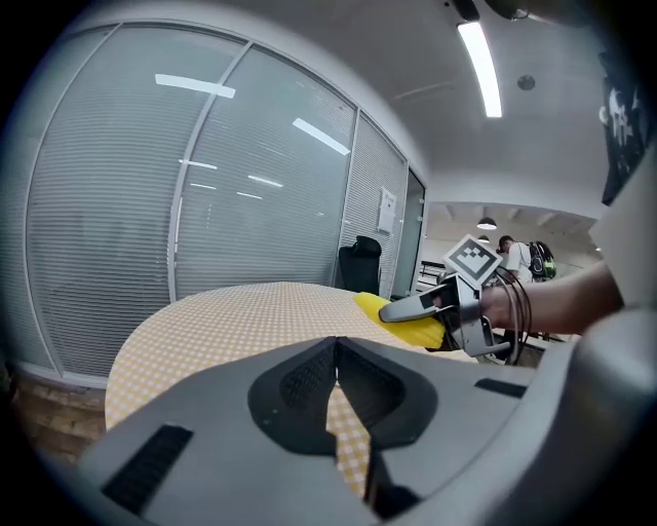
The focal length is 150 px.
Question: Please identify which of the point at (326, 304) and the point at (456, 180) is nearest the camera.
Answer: The point at (326, 304).

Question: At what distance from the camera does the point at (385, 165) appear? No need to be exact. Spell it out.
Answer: One hundred forty-nine centimetres.

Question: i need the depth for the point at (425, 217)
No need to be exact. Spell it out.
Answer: Two hundred forty-seven centimetres.

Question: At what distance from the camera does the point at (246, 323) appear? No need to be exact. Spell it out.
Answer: Forty centimetres.

